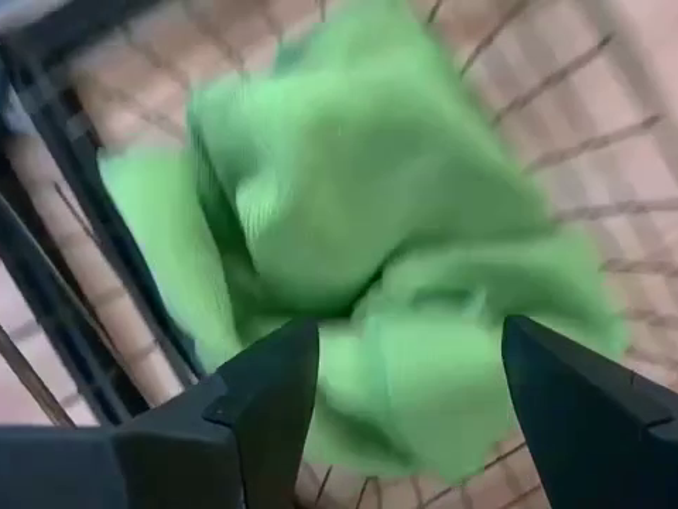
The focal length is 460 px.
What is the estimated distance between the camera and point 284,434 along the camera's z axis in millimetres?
79

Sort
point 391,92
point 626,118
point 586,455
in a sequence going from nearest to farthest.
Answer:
point 586,455
point 391,92
point 626,118

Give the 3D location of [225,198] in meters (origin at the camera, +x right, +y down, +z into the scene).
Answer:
(-0.044, -0.022, 0.184)

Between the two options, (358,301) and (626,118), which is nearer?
(358,301)

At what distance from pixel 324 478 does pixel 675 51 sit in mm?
314

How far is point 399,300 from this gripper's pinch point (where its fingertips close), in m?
0.074

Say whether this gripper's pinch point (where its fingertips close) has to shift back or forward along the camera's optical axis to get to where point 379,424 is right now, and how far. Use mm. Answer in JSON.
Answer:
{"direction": "forward", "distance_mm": 61}

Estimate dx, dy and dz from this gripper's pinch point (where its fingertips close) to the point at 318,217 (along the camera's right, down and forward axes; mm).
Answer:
(-26, -34, 61)

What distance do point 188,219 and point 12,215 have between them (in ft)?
0.482

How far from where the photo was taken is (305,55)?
0.169 m

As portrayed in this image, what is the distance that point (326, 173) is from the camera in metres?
0.162

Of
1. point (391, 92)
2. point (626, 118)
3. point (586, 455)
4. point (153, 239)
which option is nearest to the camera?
point (586, 455)

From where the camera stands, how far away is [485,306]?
0.569 ft

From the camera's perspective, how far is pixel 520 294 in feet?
0.569

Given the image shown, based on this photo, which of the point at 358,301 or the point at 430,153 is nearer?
the point at 430,153

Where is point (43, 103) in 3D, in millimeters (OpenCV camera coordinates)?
(-156, -80, 253)

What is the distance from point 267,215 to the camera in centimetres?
16.6

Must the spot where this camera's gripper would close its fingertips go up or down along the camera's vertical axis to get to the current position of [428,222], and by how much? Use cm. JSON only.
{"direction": "up", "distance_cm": 3.2}

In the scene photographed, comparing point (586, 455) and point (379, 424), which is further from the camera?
point (379, 424)

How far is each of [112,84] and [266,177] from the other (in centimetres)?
14.9

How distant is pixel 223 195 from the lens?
184 mm

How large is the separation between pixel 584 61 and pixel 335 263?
180 millimetres

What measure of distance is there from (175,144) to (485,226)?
177mm

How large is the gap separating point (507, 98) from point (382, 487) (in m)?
0.240

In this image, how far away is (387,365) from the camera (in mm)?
159

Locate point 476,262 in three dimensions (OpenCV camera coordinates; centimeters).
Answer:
(5.3, 0.3, 17.2)

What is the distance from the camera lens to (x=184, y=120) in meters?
0.259
